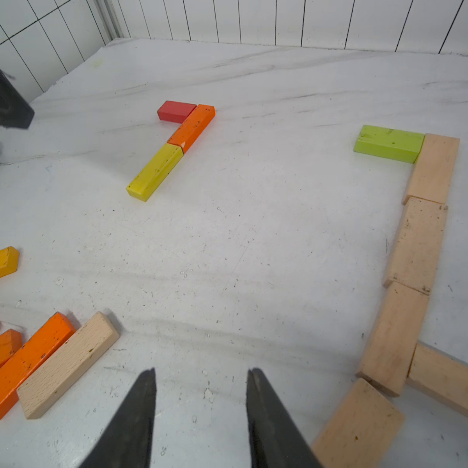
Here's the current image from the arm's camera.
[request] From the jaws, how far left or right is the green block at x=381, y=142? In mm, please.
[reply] 196 millimetres to the right
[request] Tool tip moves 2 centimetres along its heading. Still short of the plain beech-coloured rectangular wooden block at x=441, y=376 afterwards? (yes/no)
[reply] Yes
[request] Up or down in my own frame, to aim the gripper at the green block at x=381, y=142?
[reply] Up
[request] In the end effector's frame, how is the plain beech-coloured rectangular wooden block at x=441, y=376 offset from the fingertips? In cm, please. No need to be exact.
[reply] 16 centimetres to the right, then 7 centimetres down, then 5 centimetres forward
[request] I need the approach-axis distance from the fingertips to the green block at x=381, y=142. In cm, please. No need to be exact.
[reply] 24 centimetres
